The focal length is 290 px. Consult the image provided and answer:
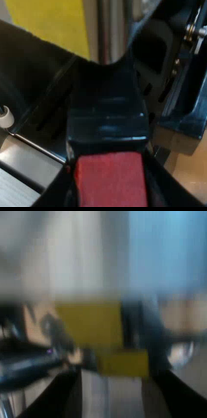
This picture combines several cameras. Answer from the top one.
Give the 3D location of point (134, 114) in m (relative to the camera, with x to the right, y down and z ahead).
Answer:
(0.010, 0.003, 0.090)

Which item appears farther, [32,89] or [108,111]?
[32,89]

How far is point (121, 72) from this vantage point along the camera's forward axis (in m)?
0.10

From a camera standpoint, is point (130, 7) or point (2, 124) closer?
point (130, 7)

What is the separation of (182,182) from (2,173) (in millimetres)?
165

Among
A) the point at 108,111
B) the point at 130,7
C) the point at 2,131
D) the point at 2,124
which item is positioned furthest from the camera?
the point at 2,131

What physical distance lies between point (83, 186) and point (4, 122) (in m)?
0.15

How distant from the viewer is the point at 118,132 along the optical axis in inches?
3.38

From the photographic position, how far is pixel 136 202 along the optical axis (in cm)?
8.0

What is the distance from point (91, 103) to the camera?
0.09 m

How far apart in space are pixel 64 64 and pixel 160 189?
21.6 cm

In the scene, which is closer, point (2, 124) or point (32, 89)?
point (2, 124)

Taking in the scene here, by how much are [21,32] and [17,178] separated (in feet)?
0.37

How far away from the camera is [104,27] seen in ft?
0.23

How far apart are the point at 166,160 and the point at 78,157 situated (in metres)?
0.17

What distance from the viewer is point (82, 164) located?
0.09 metres

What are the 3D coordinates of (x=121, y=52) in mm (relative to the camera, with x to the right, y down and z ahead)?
(5, -13, 77)

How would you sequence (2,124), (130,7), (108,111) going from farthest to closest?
(2,124)
(108,111)
(130,7)

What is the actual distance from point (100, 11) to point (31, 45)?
0.17m

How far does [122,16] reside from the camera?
0.07 metres

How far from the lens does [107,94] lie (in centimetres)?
9.5

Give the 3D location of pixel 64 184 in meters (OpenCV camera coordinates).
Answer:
(-0.012, 0.025, 0.090)

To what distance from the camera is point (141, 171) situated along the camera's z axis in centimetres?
8.5
